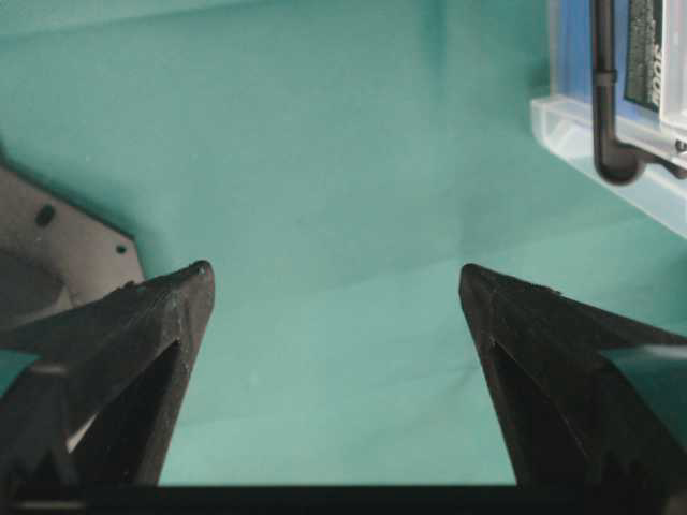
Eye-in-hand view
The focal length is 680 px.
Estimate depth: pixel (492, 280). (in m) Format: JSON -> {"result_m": 0.14}
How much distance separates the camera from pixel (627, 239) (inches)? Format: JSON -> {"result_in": 17}
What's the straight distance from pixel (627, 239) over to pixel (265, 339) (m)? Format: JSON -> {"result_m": 0.24}
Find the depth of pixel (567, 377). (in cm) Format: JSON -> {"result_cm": 11}
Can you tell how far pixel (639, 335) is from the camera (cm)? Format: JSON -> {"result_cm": 11}
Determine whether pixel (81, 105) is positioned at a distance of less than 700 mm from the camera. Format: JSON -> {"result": true}
